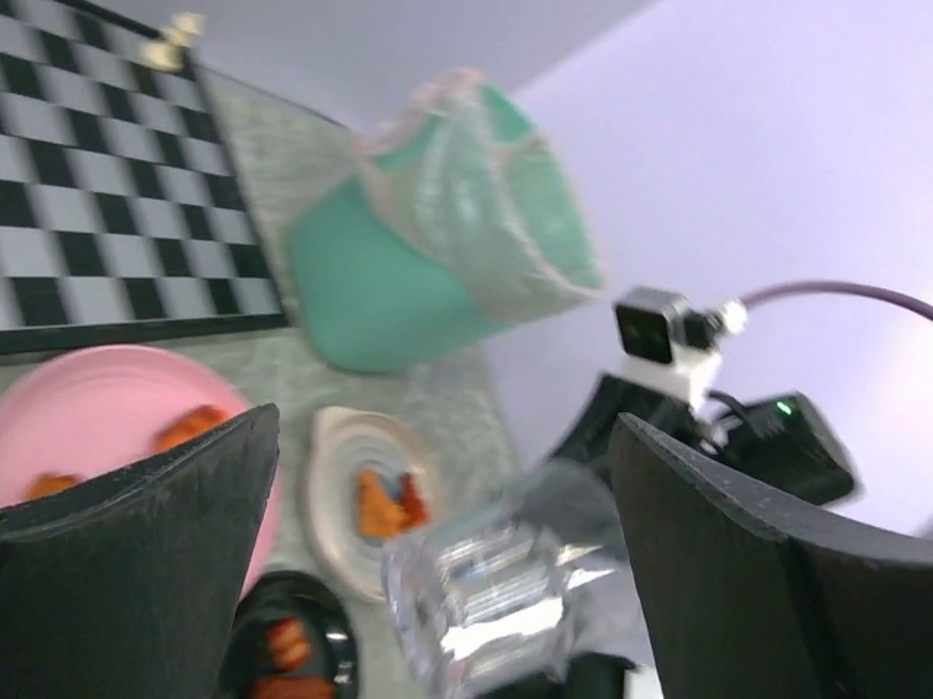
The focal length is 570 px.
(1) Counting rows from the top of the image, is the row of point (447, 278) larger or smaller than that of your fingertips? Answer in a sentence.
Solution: The row number is smaller for point (447, 278).
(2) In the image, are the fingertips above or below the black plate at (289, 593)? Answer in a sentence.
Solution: The fingertips appear above the black plate at (289, 593) in the image.
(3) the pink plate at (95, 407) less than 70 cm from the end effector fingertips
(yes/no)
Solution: Yes
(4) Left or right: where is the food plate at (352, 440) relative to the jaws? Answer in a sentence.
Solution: It's left for the food plate at (352, 440).
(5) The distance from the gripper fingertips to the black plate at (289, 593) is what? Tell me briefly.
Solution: 36.7 cm away.
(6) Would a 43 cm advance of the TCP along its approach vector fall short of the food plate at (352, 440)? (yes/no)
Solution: No
